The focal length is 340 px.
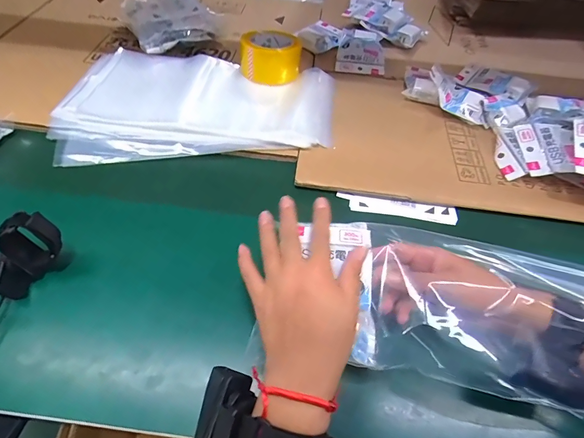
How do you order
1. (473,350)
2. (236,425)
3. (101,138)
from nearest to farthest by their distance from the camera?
(236,425)
(473,350)
(101,138)

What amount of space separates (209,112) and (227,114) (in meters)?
0.029

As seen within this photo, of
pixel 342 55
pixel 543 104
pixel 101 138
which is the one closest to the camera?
pixel 101 138

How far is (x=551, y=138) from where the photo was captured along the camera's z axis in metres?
0.505

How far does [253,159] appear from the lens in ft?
1.763

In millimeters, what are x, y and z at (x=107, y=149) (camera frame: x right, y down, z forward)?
(-277, -105, 517)

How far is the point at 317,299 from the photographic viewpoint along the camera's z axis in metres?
0.278

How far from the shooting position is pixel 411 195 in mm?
487

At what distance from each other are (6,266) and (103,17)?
650 mm

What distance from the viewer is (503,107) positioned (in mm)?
573

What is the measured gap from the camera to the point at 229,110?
1.819 ft

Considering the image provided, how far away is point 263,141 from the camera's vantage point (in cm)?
52.8

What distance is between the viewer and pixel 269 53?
59.9 cm

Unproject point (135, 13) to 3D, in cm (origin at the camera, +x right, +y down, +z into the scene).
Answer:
(-30.4, -39.9, 66.9)

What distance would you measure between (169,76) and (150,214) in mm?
302

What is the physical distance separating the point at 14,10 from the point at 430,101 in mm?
914

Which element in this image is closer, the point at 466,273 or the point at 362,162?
the point at 466,273

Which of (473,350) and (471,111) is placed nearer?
(473,350)

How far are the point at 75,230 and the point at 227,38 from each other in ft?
1.743

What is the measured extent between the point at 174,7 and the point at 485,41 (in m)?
0.657

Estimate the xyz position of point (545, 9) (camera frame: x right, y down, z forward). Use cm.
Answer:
(53.7, -44.4, 73.2)

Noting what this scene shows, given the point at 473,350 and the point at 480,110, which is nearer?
the point at 473,350

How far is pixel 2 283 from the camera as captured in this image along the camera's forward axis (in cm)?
36.4
